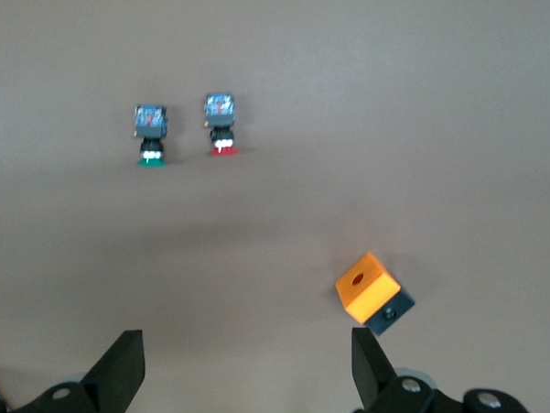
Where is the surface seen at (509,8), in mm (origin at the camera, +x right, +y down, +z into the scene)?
(298, -251, 449)

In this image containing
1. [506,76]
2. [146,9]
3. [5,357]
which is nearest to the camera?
[146,9]

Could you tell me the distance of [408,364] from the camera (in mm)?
586

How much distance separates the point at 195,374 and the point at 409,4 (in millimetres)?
628

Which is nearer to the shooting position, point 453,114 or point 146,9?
point 146,9

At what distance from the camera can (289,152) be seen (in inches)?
19.36

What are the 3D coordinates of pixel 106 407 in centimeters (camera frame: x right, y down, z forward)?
(-5.7, 6.8, 11.8)

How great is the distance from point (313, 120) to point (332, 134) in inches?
1.28

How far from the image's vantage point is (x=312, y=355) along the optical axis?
57.8 centimetres

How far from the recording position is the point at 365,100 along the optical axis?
1.558ft

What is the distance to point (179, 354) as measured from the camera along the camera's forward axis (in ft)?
1.879

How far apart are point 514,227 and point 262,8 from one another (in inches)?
18.66

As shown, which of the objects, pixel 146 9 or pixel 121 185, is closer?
pixel 146 9

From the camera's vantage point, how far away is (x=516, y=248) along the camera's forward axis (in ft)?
1.754

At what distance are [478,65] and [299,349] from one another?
0.488 m

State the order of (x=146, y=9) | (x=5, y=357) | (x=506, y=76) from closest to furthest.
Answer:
(x=146, y=9), (x=506, y=76), (x=5, y=357)

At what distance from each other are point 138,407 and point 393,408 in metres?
0.637

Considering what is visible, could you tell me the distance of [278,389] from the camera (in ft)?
1.950

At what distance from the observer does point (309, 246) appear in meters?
0.528

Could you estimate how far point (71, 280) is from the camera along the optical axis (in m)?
0.535

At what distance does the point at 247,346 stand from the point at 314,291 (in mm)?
144

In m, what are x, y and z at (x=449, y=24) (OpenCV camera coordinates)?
(0.224, -0.234, 0.452)

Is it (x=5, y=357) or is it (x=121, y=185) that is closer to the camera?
(x=121, y=185)
